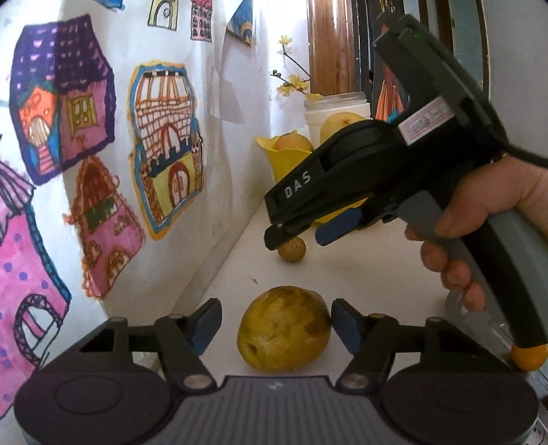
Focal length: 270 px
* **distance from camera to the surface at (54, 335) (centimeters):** 6.8
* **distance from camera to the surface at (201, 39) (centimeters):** 16.7
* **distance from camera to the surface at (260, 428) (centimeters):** 4.2
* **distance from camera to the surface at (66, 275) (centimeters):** 7.7
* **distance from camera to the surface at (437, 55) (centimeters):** 7.6
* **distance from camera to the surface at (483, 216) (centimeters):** 9.7
